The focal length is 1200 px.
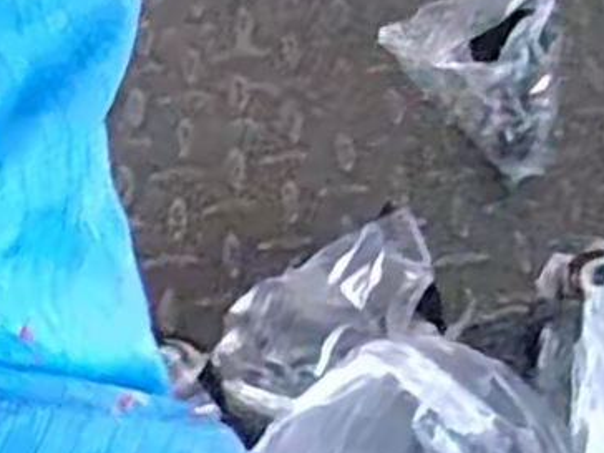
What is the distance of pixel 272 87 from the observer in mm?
730

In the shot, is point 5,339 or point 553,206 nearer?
point 5,339

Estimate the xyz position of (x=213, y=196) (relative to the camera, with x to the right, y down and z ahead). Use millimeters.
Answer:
(-50, -17, 681)

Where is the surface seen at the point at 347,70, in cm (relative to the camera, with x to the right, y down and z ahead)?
(2.8, -9.4, 72.4)

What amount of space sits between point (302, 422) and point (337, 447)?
0.02m

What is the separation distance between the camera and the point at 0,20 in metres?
0.23

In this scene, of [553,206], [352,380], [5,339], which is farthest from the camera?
[553,206]

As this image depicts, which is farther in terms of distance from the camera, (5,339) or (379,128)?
(379,128)

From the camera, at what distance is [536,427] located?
406 mm

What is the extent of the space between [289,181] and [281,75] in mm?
88

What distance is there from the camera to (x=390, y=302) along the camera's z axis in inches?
20.23

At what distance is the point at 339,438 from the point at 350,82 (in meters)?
0.35

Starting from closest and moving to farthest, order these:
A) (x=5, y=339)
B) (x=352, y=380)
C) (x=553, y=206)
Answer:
(x=5, y=339), (x=352, y=380), (x=553, y=206)

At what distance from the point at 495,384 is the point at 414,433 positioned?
0.04 meters

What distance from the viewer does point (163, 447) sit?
221 millimetres

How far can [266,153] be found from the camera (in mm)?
691

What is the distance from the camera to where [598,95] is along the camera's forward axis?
681mm

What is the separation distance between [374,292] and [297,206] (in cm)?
16.9

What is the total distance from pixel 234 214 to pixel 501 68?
17.0 cm

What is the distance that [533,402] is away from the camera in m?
0.41

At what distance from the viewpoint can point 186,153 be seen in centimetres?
70.0

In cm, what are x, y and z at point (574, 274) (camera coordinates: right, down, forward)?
(11.8, 2.1, 51.5)
